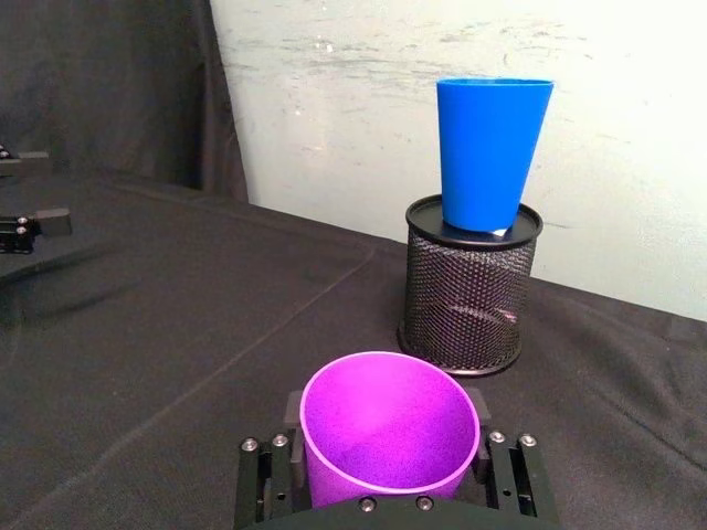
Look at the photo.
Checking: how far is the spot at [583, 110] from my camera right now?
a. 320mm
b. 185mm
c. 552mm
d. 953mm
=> c
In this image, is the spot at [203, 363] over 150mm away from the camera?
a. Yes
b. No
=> a
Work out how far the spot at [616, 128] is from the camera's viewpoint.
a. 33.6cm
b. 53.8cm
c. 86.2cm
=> b
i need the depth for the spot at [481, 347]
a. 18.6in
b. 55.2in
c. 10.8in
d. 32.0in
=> c
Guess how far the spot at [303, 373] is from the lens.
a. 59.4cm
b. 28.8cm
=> b
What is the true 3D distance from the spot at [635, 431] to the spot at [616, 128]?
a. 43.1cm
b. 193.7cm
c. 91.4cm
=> a
